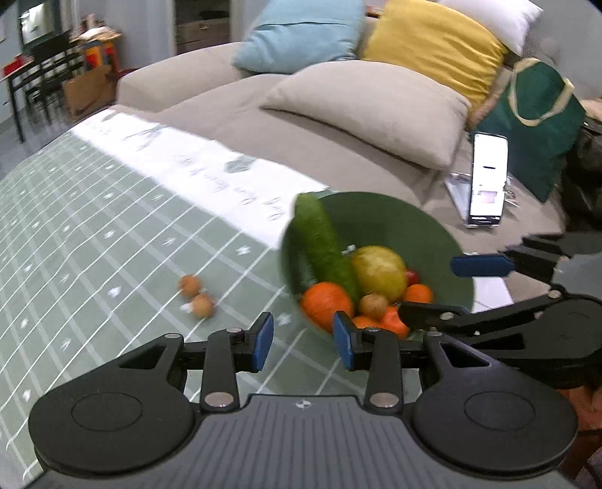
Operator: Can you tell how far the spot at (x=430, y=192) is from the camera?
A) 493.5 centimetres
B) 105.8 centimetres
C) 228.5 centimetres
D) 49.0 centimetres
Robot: D
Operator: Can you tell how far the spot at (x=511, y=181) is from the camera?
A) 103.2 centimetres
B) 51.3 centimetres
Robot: B
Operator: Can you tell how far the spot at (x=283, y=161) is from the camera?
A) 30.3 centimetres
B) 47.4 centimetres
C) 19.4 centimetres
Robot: B
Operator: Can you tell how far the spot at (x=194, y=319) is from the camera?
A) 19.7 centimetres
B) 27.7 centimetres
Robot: B
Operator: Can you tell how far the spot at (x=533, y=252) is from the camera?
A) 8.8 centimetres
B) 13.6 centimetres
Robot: B
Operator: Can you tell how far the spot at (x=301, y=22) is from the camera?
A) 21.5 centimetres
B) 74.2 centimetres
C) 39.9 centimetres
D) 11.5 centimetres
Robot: B
